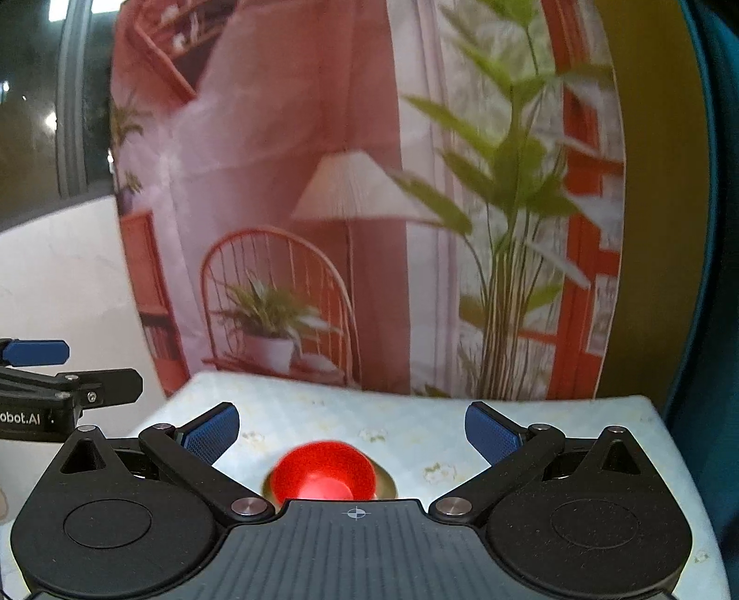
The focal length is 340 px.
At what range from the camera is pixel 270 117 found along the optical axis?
599 millimetres

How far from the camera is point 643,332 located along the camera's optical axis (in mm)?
517

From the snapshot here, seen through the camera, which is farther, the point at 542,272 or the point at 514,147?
the point at 542,272

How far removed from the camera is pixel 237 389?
675 mm

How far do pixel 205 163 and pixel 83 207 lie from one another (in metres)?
0.574

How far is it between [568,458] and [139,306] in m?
1.122

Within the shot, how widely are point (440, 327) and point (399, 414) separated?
0.177m

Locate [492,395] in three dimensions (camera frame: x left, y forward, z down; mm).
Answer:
(-245, 642, 185)

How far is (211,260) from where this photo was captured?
2.477ft

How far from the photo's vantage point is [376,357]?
708mm

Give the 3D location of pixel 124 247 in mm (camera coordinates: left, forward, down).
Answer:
(727, 845, -171)

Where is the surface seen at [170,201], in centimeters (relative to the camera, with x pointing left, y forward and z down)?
(49.0, 74.1, -25.5)

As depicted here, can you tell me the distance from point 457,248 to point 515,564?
57.3cm

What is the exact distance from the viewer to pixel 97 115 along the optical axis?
0.871 meters

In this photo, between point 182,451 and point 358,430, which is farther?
point 358,430

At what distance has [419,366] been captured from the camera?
0.681 meters

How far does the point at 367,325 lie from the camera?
687 mm

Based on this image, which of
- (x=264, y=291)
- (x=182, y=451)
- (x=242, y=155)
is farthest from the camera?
(x=264, y=291)

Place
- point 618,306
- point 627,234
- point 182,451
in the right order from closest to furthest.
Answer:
1. point 182,451
2. point 627,234
3. point 618,306

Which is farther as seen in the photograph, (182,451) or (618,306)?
(618,306)

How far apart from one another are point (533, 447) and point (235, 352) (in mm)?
848

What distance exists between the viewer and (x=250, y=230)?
694 millimetres

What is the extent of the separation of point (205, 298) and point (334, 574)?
0.864 m
